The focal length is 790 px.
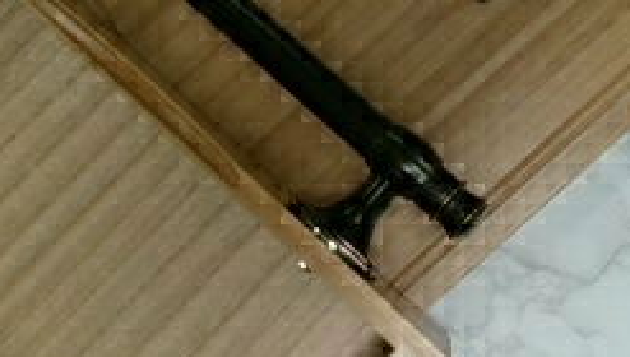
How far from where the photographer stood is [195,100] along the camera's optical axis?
444mm

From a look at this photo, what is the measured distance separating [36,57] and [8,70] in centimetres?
1.8

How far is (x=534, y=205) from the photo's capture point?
40.7 cm

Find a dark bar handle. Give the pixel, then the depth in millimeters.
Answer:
(251,39), 379 millimeters

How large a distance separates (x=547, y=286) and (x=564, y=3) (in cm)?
15.1

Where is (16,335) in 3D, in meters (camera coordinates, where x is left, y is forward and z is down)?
(0.164, 0.447, 0.086)

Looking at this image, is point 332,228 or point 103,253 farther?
point 103,253

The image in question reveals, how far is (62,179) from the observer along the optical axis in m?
0.45

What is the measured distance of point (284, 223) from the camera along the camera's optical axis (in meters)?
0.34

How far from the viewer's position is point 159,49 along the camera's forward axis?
1.476 ft

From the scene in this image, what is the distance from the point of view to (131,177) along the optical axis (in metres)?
0.44

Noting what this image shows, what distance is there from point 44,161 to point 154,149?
0.06 meters

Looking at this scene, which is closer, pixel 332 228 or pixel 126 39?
pixel 332 228

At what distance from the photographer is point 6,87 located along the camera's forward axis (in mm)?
457

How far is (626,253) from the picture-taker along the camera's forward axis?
40.9 centimetres

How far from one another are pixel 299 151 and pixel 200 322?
106 mm

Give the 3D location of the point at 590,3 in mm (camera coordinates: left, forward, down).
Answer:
(-146, 410, -93)
